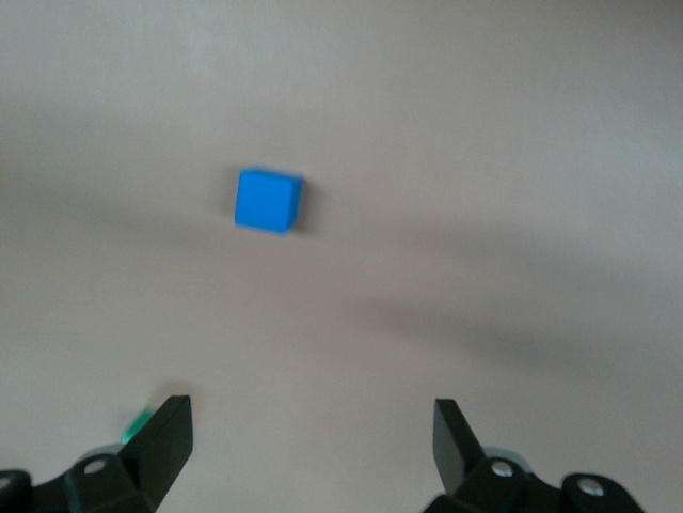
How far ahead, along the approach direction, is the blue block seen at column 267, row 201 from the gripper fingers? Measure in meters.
0.210 m.
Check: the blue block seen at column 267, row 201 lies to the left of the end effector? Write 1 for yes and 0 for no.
1
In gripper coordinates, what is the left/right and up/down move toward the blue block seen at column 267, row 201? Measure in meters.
Left by 0.055 m; up by 0.086 m.
